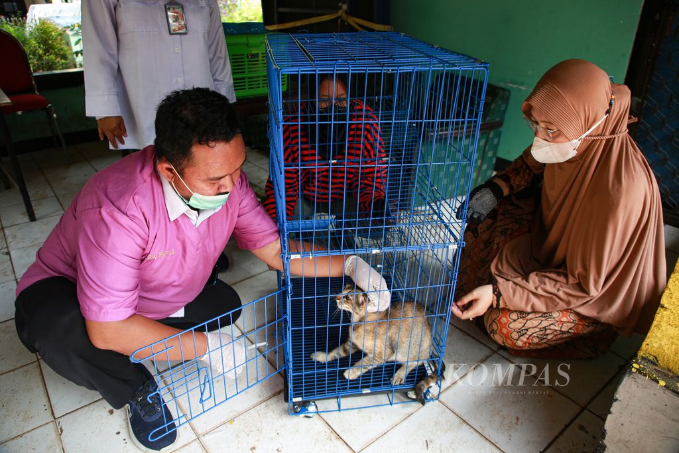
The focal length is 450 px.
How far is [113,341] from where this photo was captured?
1.30 meters

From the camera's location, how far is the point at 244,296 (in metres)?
2.14

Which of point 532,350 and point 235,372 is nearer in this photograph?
point 235,372

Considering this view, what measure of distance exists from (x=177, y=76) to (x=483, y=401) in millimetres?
2018

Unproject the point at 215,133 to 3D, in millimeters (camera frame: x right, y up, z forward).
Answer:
(-323, 243, 1164)

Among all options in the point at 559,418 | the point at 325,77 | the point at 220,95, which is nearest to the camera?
the point at 220,95

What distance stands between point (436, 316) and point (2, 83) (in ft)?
11.6

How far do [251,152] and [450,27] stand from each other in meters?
1.89

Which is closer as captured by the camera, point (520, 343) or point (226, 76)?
point (520, 343)

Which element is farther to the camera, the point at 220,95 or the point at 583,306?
the point at 583,306

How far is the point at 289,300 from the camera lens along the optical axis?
1.27 metres

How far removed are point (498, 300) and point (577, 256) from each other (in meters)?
0.30

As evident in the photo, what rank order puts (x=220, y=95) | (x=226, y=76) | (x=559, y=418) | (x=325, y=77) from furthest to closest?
(x=226, y=76) > (x=325, y=77) > (x=559, y=418) > (x=220, y=95)

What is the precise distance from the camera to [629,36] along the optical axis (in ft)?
8.29

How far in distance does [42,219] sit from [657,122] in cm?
378

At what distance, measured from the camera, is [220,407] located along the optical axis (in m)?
1.56

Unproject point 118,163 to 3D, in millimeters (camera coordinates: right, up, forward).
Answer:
(-671, 191, 1351)

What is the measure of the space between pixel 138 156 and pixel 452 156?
6.91 ft

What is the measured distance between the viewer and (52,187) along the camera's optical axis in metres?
3.21

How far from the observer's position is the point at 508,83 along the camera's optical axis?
315cm

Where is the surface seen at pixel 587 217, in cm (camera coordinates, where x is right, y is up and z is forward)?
(83, 3, 150)

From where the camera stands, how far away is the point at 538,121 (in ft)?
4.96

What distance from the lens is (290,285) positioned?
1.30 meters
